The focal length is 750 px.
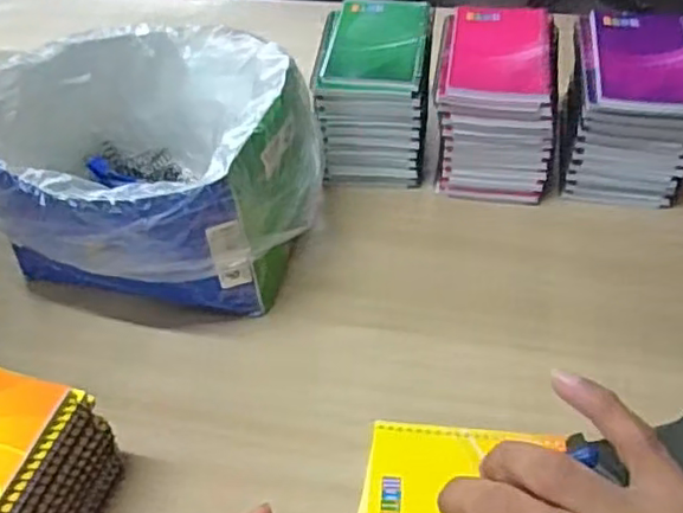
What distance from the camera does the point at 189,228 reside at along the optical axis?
1.671 feet

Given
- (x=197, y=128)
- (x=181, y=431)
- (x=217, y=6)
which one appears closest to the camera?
(x=181, y=431)

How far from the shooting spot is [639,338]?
1.874ft

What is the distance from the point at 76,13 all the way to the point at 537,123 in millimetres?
684

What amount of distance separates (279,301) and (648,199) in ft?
1.10

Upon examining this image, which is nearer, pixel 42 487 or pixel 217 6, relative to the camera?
pixel 42 487

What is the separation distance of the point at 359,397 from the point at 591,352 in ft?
0.57

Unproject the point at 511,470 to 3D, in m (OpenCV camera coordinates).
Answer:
(0.061, 0.077, 0.271)

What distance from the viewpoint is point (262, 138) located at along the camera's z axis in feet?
1.77

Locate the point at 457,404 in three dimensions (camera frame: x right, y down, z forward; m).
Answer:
(0.082, 0.106, 0.539)

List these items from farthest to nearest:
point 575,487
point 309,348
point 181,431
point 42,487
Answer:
point 309,348
point 181,431
point 42,487
point 575,487

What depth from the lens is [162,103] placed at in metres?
0.69

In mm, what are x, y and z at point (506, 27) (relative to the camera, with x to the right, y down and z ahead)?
(147, -205, 682)

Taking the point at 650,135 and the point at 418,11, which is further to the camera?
the point at 418,11

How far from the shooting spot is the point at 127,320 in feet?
2.00

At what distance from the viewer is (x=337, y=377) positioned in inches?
22.24

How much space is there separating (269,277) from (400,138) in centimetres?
17.6

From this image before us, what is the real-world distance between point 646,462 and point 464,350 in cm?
30.0

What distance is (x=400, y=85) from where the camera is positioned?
24.86 inches

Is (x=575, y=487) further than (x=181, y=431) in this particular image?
No

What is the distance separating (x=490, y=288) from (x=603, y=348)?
9.4cm

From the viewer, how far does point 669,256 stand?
0.64 meters

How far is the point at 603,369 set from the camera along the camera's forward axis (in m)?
0.55
